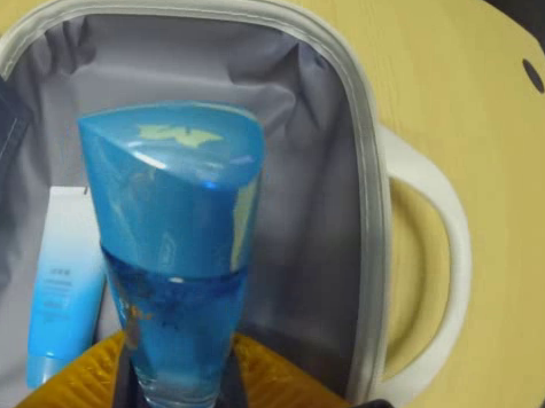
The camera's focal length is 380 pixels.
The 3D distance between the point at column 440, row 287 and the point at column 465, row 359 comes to 6.0 centimetres.
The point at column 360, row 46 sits 28.5 centimetres from the camera.
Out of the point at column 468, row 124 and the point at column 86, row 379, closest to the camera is the point at column 86, row 379.
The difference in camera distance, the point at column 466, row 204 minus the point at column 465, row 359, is 3.8 centimetres.
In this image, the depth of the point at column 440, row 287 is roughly 22.0 centimetres.
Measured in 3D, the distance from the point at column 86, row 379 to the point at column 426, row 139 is 26.0 centimetres.
